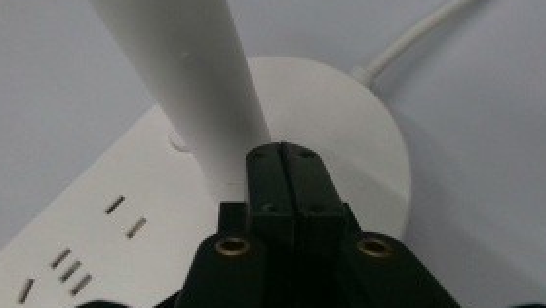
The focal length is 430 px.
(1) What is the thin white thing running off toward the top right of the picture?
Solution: It is a white cable.
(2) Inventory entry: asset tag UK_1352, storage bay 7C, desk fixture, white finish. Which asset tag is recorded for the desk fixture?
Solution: The recorded asset tag is UK_1352.
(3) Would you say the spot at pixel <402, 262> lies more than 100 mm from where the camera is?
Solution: nope
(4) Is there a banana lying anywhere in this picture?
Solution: No, there isn't.
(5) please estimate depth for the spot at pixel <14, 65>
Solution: ~228 mm
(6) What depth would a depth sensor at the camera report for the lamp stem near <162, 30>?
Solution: ~69 mm
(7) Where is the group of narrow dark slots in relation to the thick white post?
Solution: The slots are in the flat white surface to the lower left of the post.
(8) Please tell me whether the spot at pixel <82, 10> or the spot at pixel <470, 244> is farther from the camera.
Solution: the spot at pixel <82, 10>
